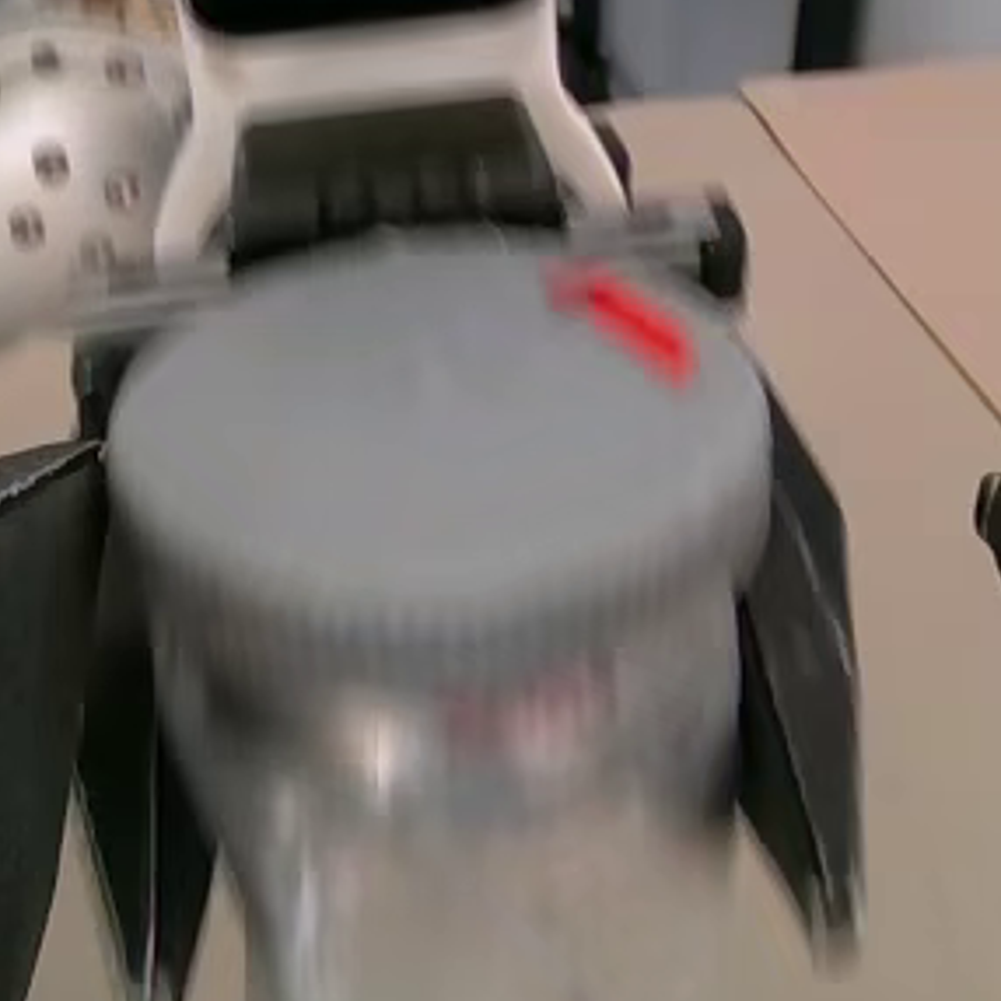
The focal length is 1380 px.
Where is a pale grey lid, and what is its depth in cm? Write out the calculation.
Pixel: (425, 463)
Opposite edges: (114, 485), (767, 440)
Size in the image = √((767 − 114)² + (485 − 440)²) = 655 px
Real size ≈ 4.5 cm
Distance from the camera = focal length × real size / size in the image = 1380 × 4.5 / 655 = 9.5 cm
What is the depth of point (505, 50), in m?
0.159
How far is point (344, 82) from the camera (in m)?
0.160
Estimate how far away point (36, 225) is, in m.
0.220
